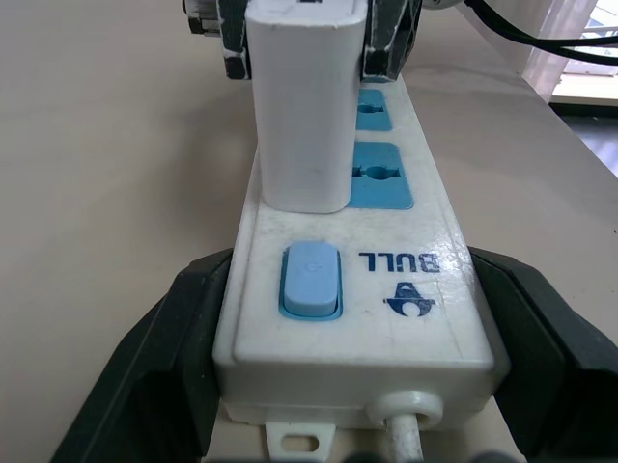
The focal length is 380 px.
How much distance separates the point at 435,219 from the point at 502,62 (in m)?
0.210

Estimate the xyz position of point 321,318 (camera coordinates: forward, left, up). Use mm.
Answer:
(76, -2, -17)

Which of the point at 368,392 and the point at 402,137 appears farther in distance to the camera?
the point at 402,137

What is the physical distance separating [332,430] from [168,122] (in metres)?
0.146

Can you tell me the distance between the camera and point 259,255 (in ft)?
0.286

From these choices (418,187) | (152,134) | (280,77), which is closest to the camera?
(280,77)

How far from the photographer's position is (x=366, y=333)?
74 mm

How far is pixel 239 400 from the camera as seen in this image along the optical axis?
3.07 inches

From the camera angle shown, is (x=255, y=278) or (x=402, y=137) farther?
(x=402, y=137)

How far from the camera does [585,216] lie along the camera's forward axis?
0.455 feet

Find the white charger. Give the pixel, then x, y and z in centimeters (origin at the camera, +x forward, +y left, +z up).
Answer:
(306,107), at (7.6, 0.1, 2.5)

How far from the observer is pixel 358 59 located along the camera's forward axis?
0.233 feet

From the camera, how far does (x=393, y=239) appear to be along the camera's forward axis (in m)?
0.092

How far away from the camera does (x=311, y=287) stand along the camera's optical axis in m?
0.077

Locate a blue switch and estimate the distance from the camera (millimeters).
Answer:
(311, 281), 78 millimeters

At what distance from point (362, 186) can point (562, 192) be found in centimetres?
9.5

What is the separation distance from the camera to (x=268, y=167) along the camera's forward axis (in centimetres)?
9.0

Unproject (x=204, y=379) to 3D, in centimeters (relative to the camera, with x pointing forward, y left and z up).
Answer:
(6.8, 1.9, -2.6)
